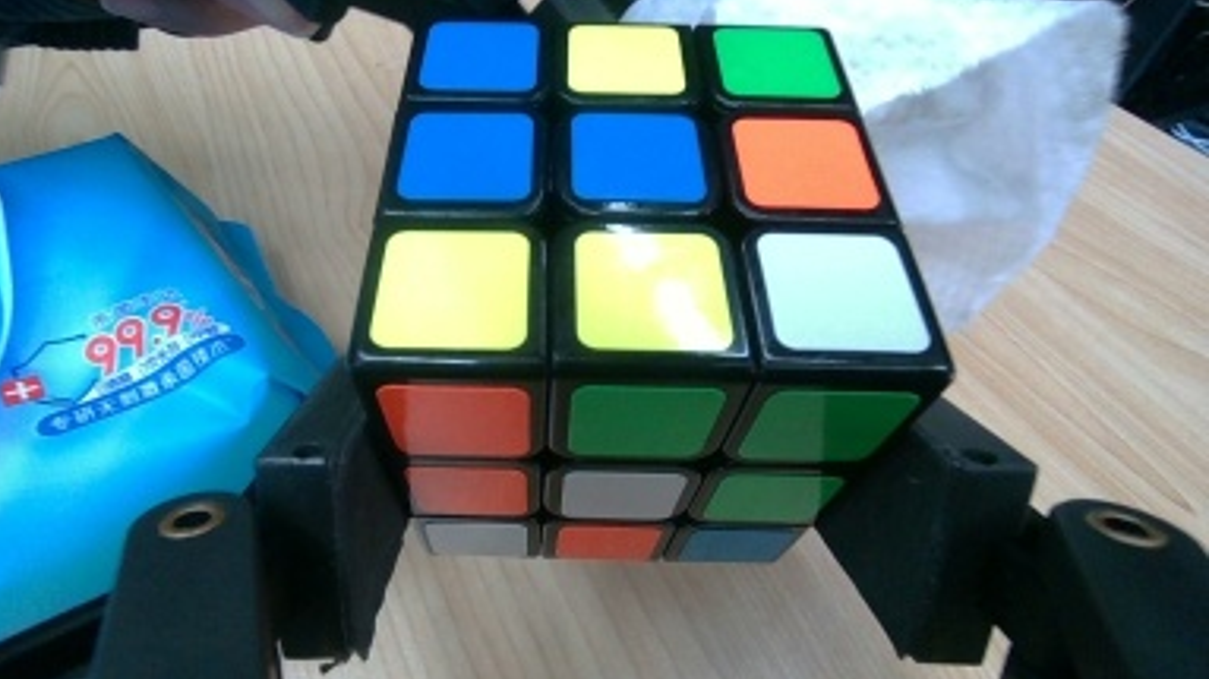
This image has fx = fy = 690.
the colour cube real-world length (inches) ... 2.7
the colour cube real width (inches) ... 1.9
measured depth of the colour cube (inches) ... 2.2
